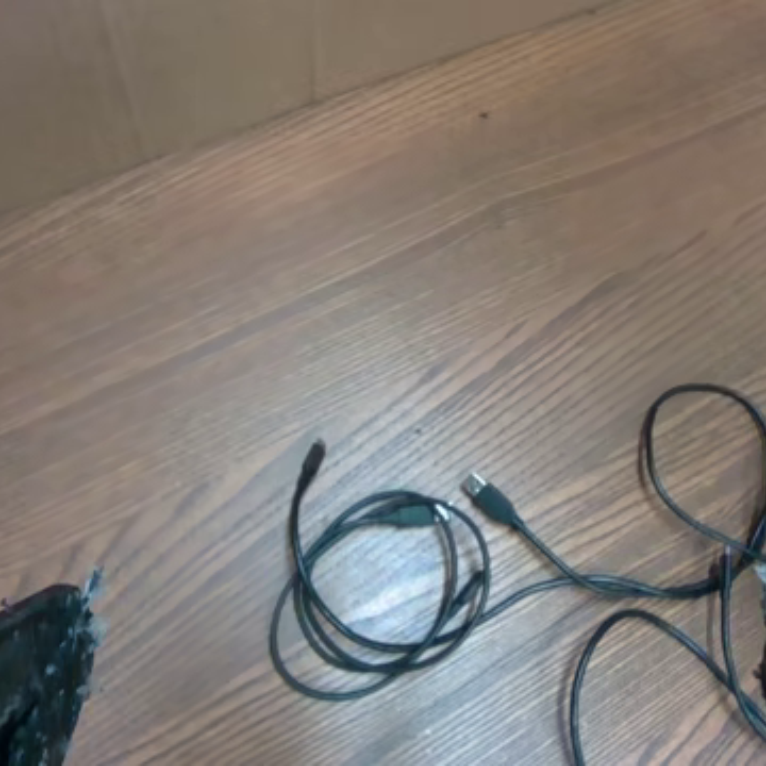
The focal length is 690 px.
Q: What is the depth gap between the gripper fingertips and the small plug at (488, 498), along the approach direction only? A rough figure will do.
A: About 32 centimeters
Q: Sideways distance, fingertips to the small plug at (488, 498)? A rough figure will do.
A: 4 centimeters to the right
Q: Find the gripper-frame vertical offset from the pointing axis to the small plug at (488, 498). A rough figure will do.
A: 21 centimeters down
